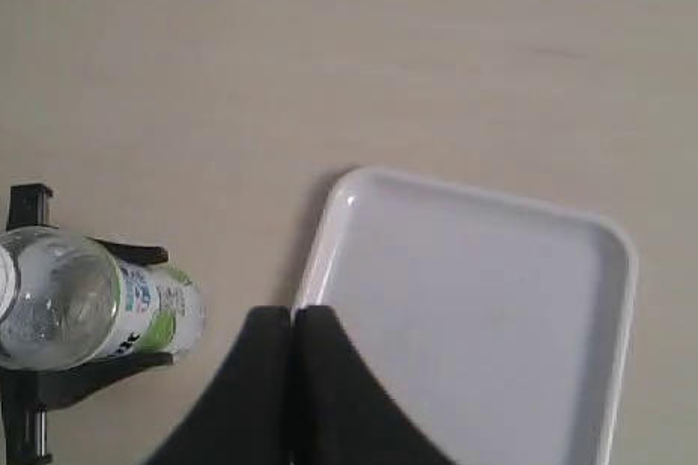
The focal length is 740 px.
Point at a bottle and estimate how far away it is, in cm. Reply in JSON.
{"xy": [38, 297], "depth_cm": 31.9}
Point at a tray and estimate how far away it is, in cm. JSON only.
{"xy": [483, 304], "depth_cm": 47.0}
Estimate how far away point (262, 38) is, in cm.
60.3
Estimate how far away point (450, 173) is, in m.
0.513
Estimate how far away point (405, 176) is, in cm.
51.0
